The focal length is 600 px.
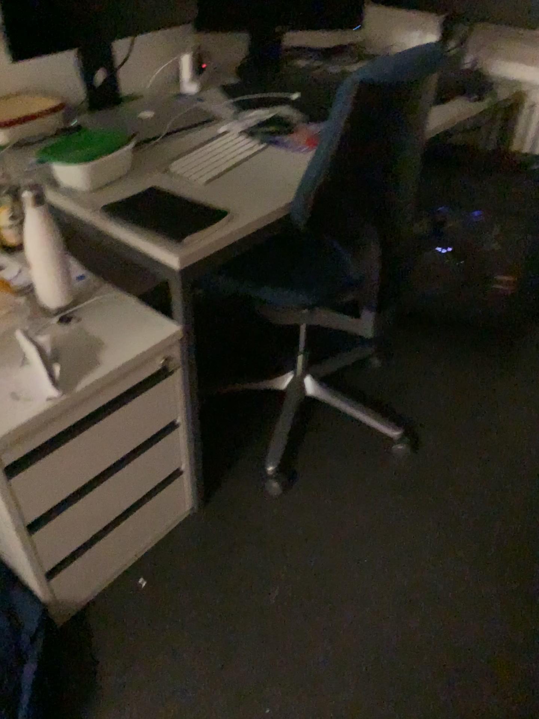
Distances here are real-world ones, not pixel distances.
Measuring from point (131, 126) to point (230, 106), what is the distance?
1.15 ft

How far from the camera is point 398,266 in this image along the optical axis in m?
1.48

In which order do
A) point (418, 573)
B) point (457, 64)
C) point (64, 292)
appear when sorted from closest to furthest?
point (64, 292), point (418, 573), point (457, 64)

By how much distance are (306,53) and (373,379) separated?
47.9 inches

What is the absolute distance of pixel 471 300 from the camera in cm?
220

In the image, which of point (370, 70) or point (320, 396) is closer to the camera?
point (370, 70)

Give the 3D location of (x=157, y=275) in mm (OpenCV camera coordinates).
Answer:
(-220, -152, 1189)

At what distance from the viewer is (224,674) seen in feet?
4.12

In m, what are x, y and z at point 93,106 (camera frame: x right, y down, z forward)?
(-0.46, -0.64, 1.57)

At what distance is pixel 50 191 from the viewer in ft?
4.10

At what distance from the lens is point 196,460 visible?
1466 millimetres

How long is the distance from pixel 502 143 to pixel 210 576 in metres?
1.74

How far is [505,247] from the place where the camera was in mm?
2133

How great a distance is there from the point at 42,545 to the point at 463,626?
0.93 meters

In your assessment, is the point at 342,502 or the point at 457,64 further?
the point at 457,64

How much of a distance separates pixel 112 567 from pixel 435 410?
1.06 metres

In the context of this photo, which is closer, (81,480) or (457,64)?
(81,480)

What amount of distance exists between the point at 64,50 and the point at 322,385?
3.87 ft

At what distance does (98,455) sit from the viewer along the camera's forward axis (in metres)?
1.18

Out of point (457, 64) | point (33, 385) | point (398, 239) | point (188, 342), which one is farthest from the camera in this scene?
point (457, 64)

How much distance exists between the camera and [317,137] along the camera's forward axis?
1441mm

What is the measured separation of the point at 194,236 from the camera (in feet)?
3.68

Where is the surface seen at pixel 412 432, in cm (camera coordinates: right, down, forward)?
(43, 24, 179)
